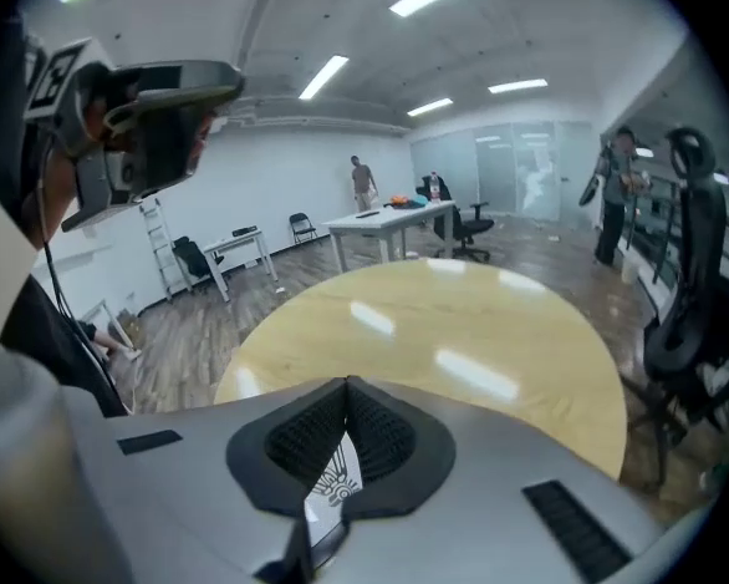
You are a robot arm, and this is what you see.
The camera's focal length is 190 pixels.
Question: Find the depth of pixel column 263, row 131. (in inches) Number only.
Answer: 112.2

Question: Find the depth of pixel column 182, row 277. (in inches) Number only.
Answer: 103.5

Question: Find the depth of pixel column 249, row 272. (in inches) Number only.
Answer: 124.0

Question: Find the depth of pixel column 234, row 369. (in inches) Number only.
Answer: 10.1

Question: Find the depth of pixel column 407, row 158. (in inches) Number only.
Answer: 209.3

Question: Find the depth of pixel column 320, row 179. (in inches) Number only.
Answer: 156.6

